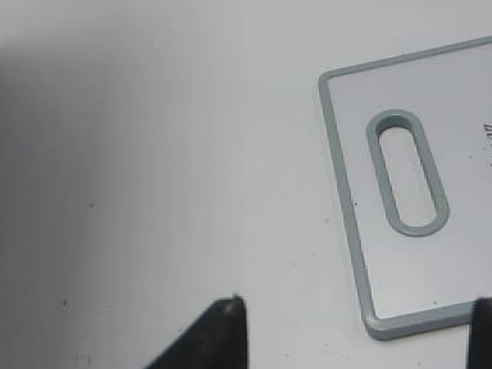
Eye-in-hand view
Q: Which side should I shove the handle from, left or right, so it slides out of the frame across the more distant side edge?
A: Right.
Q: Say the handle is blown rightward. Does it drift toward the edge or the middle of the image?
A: The edge.
